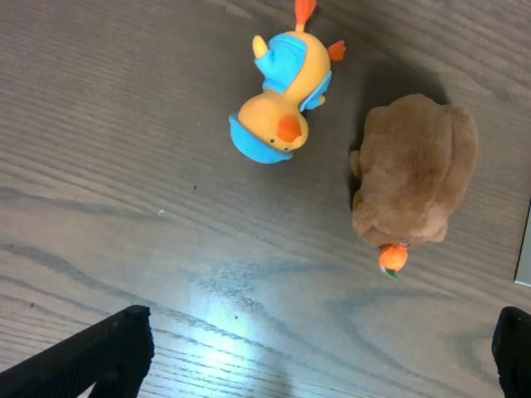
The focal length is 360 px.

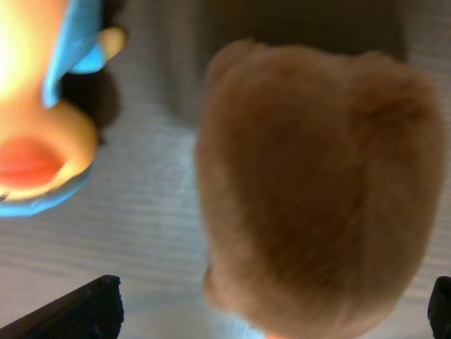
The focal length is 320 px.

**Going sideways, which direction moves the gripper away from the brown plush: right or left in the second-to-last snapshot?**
left

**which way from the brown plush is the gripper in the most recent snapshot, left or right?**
left

